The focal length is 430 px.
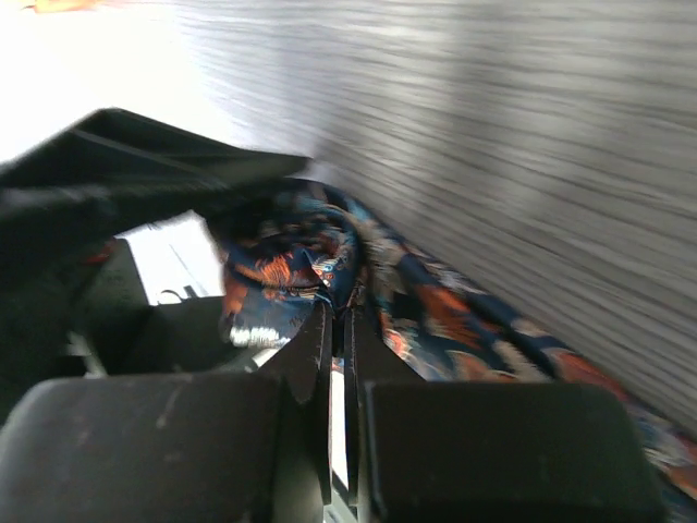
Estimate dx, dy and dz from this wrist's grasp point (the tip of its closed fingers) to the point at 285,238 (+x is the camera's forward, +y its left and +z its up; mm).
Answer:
(0, 20, 26)

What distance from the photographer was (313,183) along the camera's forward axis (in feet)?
0.516

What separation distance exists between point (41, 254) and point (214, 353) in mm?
81

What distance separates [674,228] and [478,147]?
0.142 feet

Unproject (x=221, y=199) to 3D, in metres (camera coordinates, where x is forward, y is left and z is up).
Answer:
(0.141, 0.043, 0.020)

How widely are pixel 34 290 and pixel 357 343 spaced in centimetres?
10.0

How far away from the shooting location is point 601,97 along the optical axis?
0.074m

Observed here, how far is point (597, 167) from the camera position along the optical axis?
0.079 meters

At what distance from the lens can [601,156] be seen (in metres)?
0.078

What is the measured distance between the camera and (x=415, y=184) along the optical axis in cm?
12.4

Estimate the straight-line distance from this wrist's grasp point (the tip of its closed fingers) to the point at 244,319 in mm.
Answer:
36

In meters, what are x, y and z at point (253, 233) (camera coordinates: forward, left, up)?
(0.153, 0.035, 0.010)

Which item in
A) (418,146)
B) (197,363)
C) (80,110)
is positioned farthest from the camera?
(80,110)

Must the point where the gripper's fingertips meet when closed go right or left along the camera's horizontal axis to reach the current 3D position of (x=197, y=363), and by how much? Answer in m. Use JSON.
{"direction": "left", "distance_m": 0.057}

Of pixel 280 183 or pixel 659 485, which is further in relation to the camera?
pixel 280 183

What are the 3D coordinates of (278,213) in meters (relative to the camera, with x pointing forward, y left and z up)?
(0.156, 0.026, 0.018)

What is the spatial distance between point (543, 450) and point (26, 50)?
0.744 meters

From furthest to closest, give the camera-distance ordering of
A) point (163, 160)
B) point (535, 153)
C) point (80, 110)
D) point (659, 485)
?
1. point (80, 110)
2. point (163, 160)
3. point (535, 153)
4. point (659, 485)

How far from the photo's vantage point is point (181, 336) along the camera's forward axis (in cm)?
18.2

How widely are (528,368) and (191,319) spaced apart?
0.144 meters

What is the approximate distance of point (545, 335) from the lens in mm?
105

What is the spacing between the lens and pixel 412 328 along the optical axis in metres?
0.129

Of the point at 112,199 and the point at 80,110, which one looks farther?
the point at 80,110

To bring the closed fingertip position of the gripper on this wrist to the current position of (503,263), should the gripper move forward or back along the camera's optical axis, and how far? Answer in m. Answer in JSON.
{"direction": "back", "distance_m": 0.042}

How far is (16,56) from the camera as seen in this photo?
1.816 feet

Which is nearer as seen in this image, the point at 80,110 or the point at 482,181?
the point at 482,181

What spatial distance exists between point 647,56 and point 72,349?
17.7 cm
